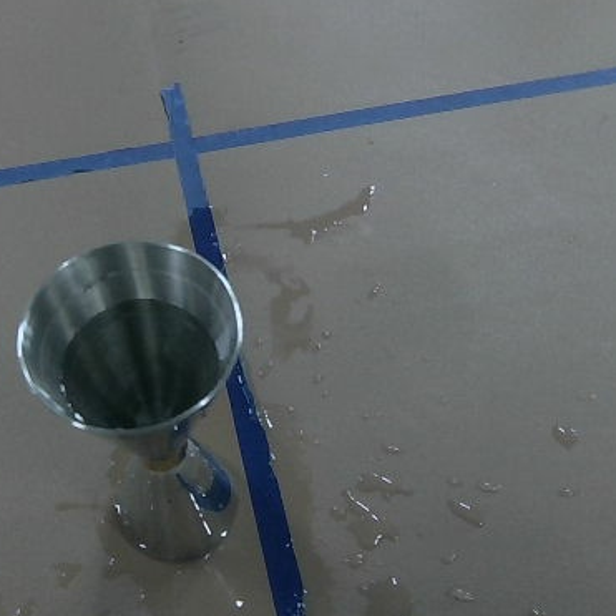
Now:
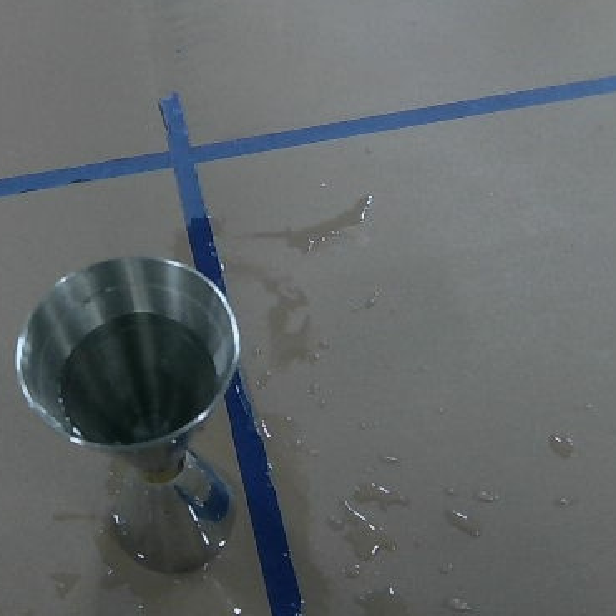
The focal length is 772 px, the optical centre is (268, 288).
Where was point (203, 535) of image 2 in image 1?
[205, 525]
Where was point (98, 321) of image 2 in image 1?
[100, 307]
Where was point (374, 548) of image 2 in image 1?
[377, 538]
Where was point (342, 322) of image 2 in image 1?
[345, 313]
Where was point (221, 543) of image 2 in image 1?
[223, 533]
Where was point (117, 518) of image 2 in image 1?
[118, 508]
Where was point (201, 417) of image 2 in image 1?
[203, 403]
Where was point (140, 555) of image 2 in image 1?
[141, 545]
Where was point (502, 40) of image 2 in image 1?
[505, 31]
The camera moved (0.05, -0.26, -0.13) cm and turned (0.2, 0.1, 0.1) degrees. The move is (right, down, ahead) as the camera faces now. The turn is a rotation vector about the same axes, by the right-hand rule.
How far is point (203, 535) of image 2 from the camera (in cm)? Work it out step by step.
Same point in image 1: (205, 525)
Lens distortion: small
With the camera's turn undone = (205, 525) rotated by (-0.2, -0.1, -0.1) degrees = (204, 528)
Shift in y = 528 - 535 = -7 px, too small to triangulate
Depth by eye ≈ 25.2 cm
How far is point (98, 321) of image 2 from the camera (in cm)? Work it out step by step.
Same point in image 1: (100, 307)
Lens distortion: small
With the camera's turn undone = (100, 307) rotated by (-0.2, -0.1, -0.1) degrees = (99, 310)
Shift in y = 310 - 321 = -11 px
Pixels from centre = 310 - 288 = 22 px
Depth = (focal length × move down - pixels from centre × move ahead) / shift = (772 × (-0.26) - 22 × (-0.13)) / (-11) = (-200.72 - (-2.86)) / (-11) = -197.86 / (-11) = 18.0 cm
